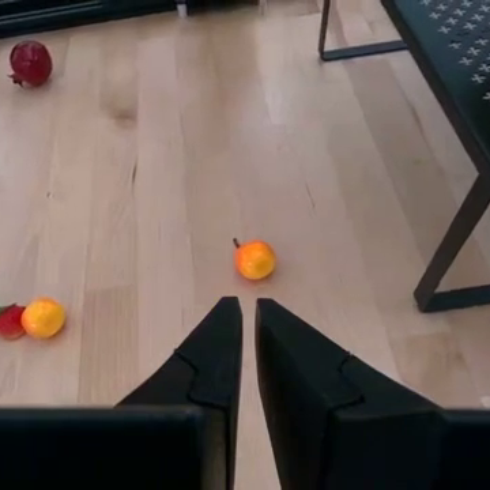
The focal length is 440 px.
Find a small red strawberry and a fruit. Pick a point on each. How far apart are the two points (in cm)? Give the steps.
Small red strawberry: pixel (0, 315), depth ≈ 35.4 cm
Fruit: pixel (255, 253), depth ≈ 34.7 cm
Difference across the image ≈ 21.0 cm
Depth difference = 35.4 − 34.7 = 0.7 cm
Straight-line distance = √(difference across the image² + depth difference²) = √(21.0² + 0.7²) = 21.0 cm
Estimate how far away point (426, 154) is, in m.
0.415
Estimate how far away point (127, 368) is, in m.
0.338
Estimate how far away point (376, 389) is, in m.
0.063
